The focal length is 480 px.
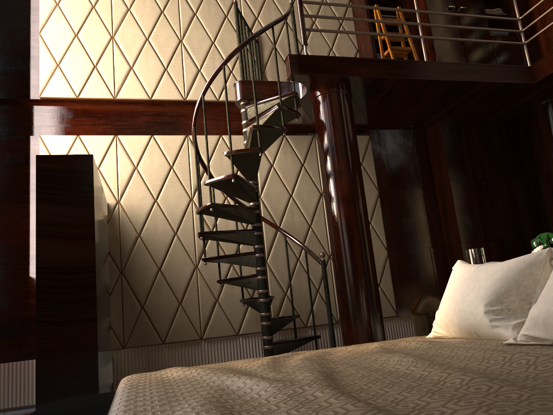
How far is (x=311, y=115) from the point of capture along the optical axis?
4.27m

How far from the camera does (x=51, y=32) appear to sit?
4147 millimetres

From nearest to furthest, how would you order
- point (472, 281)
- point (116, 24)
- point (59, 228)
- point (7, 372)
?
point (472, 281), point (59, 228), point (7, 372), point (116, 24)

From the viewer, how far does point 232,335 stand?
3.98m

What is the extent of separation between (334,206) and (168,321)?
5.35ft

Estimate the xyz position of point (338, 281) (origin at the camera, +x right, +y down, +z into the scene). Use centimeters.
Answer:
(45, 53, 345)

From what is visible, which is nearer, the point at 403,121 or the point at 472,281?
the point at 472,281

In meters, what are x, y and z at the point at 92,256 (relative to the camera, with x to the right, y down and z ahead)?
(-1.03, 0.27, 2.68)

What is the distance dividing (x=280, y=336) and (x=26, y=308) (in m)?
2.02

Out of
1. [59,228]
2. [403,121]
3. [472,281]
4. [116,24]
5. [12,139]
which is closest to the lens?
[472,281]

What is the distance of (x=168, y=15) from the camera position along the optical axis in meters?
4.48

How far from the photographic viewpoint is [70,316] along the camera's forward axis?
8.47 feet

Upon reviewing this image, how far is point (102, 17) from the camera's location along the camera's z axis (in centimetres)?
430

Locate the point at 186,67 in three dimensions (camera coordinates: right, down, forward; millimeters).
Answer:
(-827, -1289, 4405)

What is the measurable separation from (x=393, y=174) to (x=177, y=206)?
213cm

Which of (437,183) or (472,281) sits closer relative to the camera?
(472,281)

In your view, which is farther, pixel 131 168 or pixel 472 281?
pixel 131 168

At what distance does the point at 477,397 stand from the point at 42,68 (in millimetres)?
4267

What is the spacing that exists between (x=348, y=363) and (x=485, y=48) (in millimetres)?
4431

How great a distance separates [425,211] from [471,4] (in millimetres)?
2203

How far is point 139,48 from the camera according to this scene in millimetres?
4326

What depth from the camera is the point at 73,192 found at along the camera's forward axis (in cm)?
273

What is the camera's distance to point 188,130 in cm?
438
